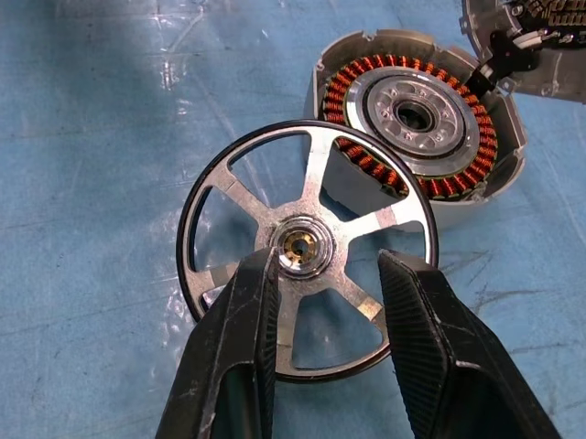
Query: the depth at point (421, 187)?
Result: Approximately 4.8 in.
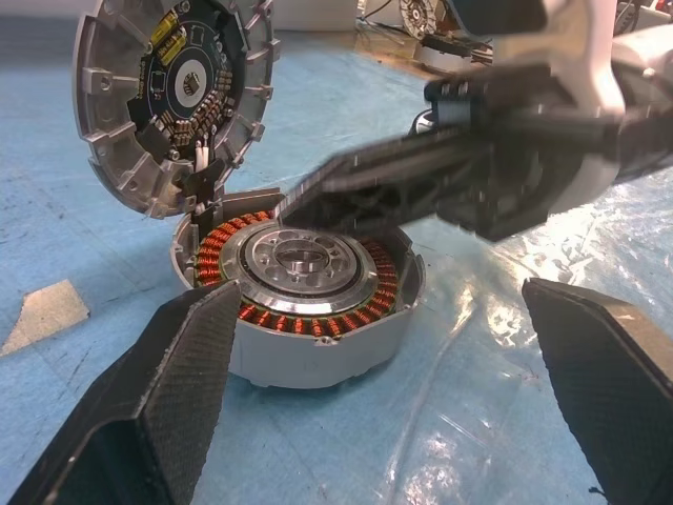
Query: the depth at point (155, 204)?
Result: Approximately 5.3 in.
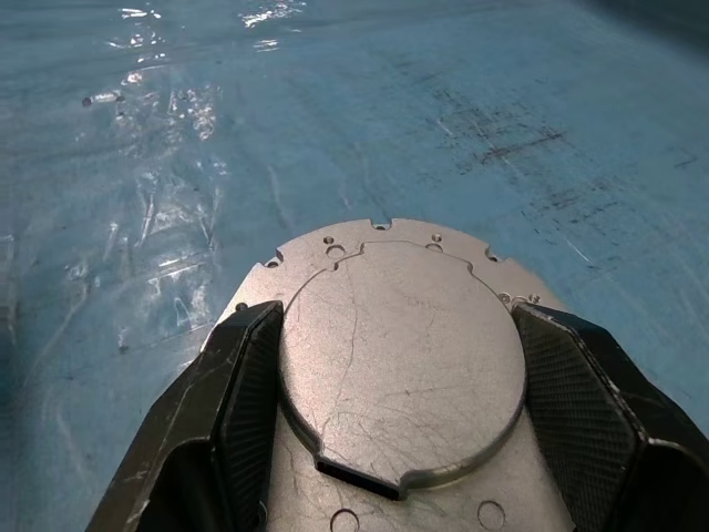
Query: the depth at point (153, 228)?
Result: Approximately 7.2 in.
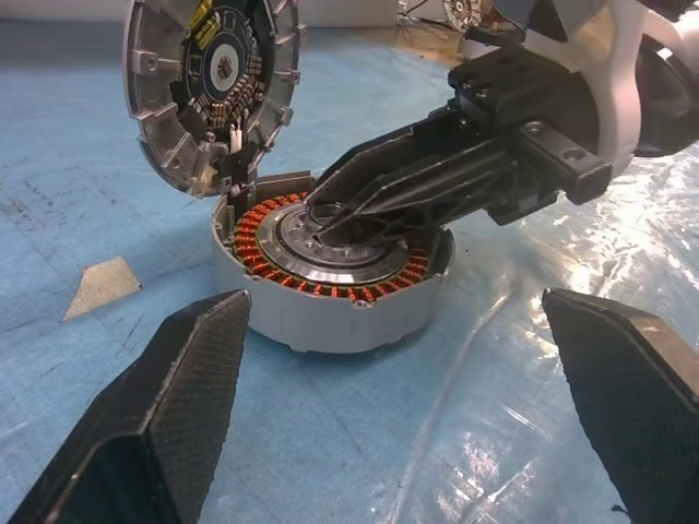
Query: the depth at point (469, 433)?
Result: Approximately 5.8 in.
